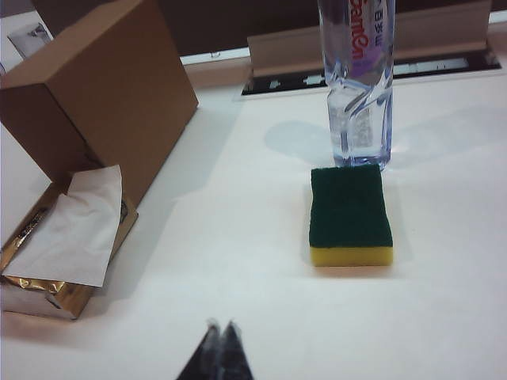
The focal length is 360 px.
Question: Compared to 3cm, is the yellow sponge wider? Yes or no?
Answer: Yes

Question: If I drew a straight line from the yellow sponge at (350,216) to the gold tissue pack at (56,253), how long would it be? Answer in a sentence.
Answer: The estimated distance from the gold tissue pack to the yellow sponge is 27.3cm.

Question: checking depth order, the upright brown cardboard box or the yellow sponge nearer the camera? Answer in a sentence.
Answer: The upright brown cardboard box and the yellow sponge differ in depth, and the closer of them is the yellow sponge.

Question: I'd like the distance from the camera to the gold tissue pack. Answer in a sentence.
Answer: Along the camera's viewing axis, the gold tissue pack is 33.6cm out.

